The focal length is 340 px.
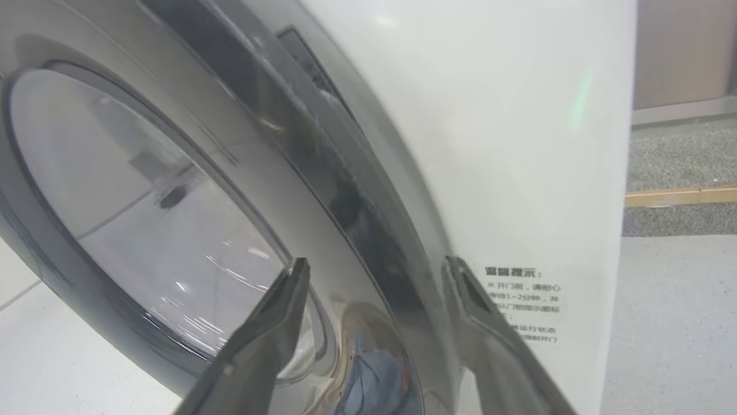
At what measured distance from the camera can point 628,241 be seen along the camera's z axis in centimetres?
77.0

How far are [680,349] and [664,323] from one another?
0.186 feet

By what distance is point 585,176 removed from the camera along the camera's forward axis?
0.121 meters

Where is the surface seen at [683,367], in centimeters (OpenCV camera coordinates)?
(51.1, 25.9, 51.5)

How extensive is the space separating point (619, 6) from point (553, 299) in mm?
118

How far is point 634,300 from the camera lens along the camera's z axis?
64.4 centimetres

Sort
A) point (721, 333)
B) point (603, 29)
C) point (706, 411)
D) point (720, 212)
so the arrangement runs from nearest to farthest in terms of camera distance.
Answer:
1. point (603, 29)
2. point (706, 411)
3. point (721, 333)
4. point (720, 212)

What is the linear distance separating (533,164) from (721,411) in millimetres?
636

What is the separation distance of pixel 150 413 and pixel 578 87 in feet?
3.490

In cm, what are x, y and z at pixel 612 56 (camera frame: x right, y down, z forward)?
(7.3, -4.5, 10.0)

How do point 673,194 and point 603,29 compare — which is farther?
point 673,194

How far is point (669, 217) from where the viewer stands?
0.727m

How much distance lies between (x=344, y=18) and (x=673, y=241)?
93.2 cm

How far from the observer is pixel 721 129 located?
2.656 feet

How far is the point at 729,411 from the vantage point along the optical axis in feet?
1.451

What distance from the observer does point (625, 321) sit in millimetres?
615

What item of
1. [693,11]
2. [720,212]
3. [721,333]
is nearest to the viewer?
[721,333]

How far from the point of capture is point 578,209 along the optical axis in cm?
12.8

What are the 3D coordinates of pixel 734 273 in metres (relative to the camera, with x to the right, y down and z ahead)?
(0.715, 0.128, 0.617)

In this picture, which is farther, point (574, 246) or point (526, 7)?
point (574, 246)

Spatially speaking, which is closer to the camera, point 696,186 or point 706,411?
point 706,411

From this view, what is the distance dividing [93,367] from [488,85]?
1.404 m

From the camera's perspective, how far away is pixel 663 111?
0.903 metres
